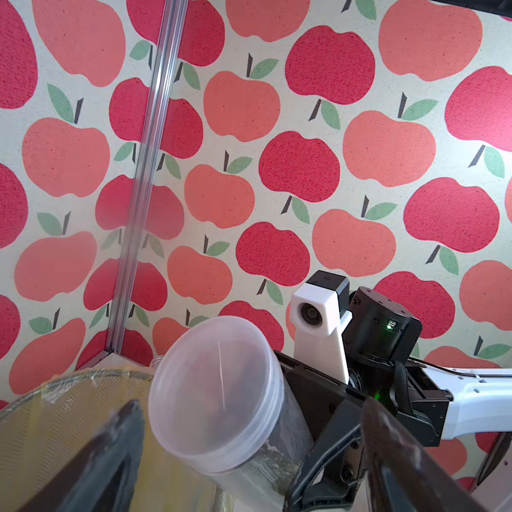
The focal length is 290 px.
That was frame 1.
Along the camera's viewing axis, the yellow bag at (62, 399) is 332mm out.
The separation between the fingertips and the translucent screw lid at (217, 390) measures 38mm.
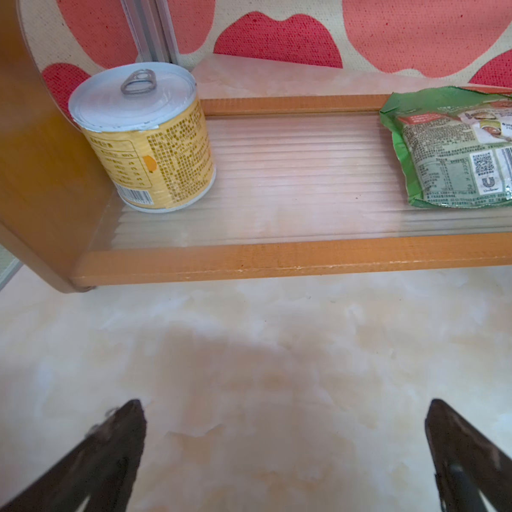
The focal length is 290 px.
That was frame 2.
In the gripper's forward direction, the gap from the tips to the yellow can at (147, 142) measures 113mm.
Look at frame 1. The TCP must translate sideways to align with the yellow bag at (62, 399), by 222mm left.
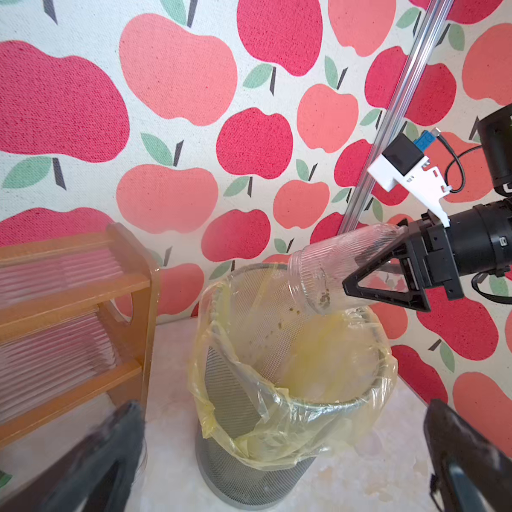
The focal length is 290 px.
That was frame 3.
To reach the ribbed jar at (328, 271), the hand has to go right.
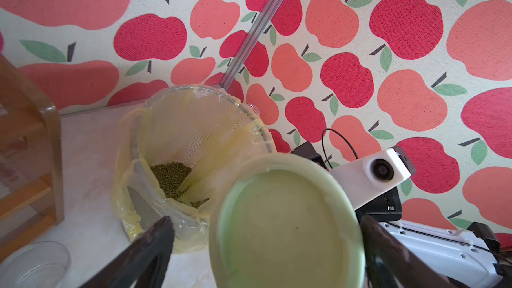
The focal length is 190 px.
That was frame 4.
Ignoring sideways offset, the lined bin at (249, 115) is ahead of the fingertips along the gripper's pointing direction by 290mm.
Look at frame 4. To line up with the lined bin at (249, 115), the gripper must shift left.
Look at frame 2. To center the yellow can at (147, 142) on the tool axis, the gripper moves 81mm left and 65mm up.
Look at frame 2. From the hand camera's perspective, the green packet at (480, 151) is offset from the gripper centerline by 56mm up.
